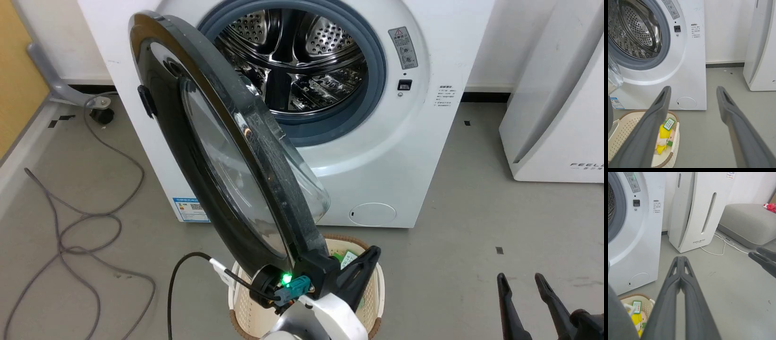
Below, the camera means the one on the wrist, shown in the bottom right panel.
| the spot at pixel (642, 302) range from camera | 19 inches |
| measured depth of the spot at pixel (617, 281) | 20 inches |
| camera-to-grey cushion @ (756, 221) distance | 45 inches |
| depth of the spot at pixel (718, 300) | 28 inches |
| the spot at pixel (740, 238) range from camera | 52 inches |
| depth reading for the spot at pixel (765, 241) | 48 inches |
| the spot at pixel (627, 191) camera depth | 13 inches |
